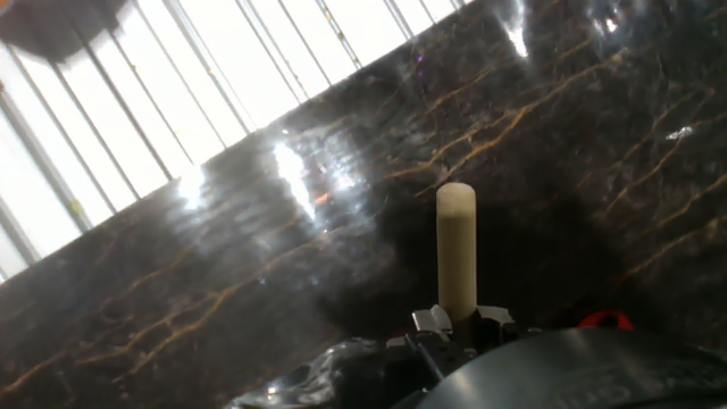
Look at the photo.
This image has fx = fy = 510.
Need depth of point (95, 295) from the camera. approx. 370 millimeters
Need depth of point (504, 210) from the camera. approx. 387 millimeters
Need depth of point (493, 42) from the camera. approx. 386 millimeters
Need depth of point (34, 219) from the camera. approx. 369 millimeters
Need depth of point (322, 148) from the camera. approx. 379 millimeters
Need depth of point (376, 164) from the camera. approx. 381 millimeters
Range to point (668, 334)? approx. 396 millimeters
